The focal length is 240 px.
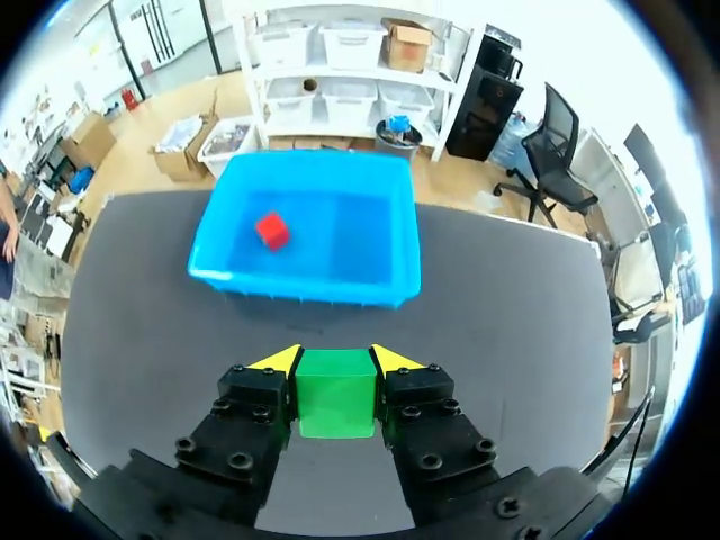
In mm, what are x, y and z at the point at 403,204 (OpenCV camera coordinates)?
(59, -61, 238)

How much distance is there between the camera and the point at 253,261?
0.277 meters

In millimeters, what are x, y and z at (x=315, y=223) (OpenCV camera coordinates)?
(-40, -50, 298)

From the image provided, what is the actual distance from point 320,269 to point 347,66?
1.067 meters

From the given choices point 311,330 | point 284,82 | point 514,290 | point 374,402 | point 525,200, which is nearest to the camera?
point 374,402

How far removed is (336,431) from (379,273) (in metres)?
0.204

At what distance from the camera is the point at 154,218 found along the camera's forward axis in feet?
0.980

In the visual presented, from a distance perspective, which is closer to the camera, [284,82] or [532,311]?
[532,311]

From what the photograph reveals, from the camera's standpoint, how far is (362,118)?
3.816 feet

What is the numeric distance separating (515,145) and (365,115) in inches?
42.41

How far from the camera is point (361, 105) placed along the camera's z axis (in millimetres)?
1077

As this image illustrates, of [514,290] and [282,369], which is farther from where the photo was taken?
[514,290]

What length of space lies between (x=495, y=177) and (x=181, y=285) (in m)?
1.796

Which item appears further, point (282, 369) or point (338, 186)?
point (338, 186)

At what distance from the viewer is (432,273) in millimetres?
278

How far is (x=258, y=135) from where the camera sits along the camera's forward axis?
1304 millimetres

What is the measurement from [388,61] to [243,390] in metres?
1.314

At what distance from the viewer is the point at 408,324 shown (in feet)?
0.831

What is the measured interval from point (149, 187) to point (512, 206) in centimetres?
258.3

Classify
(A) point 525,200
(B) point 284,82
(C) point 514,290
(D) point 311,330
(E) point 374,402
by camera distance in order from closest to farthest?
1. (E) point 374,402
2. (D) point 311,330
3. (C) point 514,290
4. (B) point 284,82
5. (A) point 525,200

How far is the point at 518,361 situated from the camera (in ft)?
0.758

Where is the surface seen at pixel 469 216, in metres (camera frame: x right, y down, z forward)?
(0.183, -0.069, 0.317)

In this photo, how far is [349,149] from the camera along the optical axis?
1.330 meters
